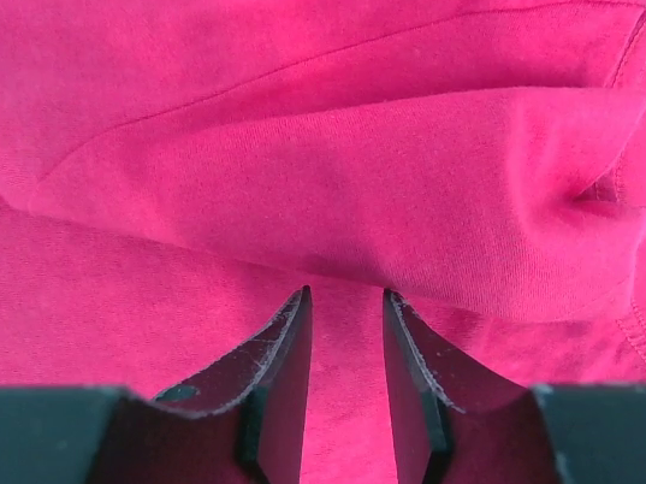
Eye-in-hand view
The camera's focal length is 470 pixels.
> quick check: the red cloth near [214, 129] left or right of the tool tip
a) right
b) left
b
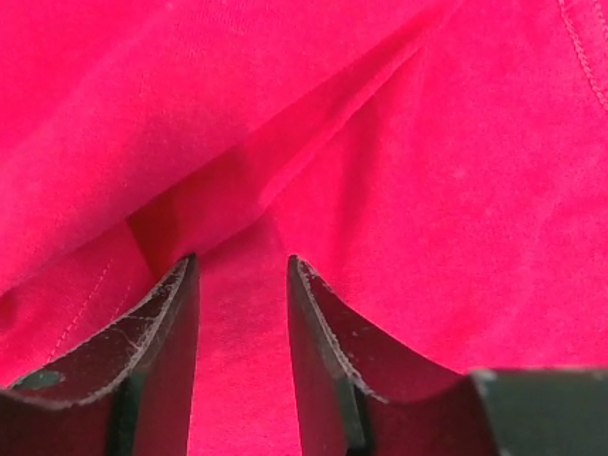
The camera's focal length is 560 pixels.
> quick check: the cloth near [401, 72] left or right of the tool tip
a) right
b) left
a
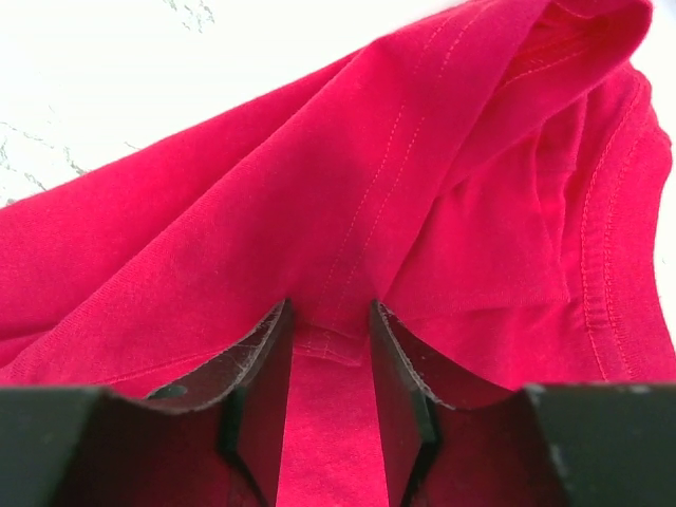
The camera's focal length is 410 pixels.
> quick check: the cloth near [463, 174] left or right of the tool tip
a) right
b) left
a
